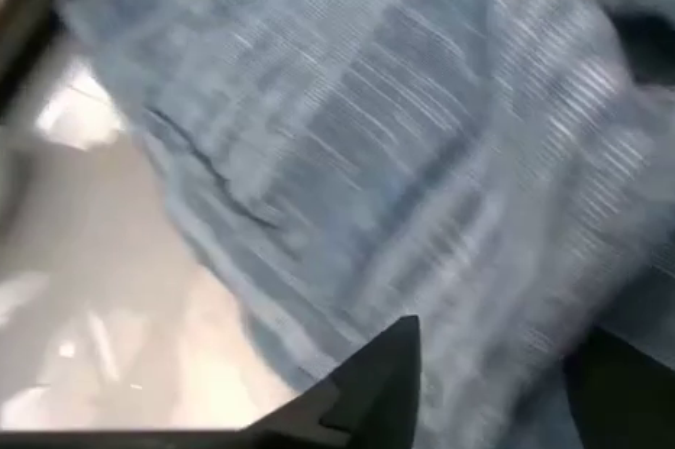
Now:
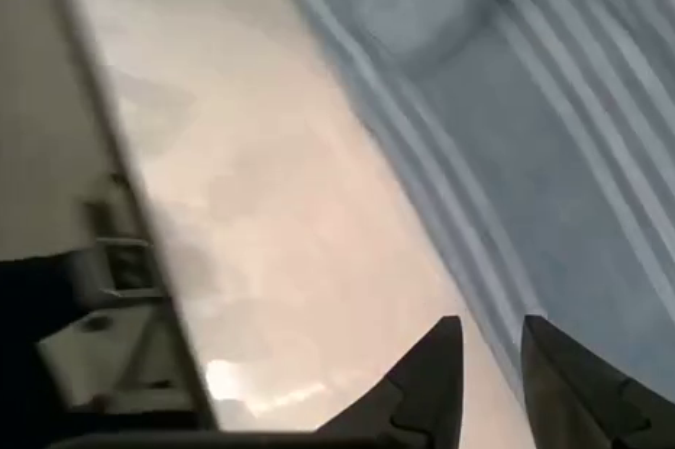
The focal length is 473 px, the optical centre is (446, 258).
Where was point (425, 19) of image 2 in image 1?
[454, 311]
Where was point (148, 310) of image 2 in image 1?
out of view
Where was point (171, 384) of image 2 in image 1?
out of view
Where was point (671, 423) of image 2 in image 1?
on the gripper
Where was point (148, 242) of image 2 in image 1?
out of view
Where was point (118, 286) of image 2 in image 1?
out of view
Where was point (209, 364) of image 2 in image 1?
out of view
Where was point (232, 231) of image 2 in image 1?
out of view
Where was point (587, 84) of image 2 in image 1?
out of view
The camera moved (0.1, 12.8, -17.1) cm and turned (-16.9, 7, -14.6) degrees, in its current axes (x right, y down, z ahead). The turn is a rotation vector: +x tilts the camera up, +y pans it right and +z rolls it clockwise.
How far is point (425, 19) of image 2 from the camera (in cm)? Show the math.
Match in image 1: (454, 311)
Lens distortion: small
Without the rotation = (454, 311) rotated by (16.9, -7, 14.6) degrees = (400, 164)
Disparity in y = 164 - 19 = 145 px
Pixels from centre = 164 - 258 = -94 px
Depth = (focal length · move down - pixels from centre · move ahead) / disparity = (473 · 12.8 - (-94) · (-17.1)) / 145 = (6054.4 - 1607.4) / 145 = 4447 / 145 = 30.7 cm
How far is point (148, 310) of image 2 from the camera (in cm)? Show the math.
Match in image 1: out of view, so can't triangulate
Depth ≈ 34.0 cm
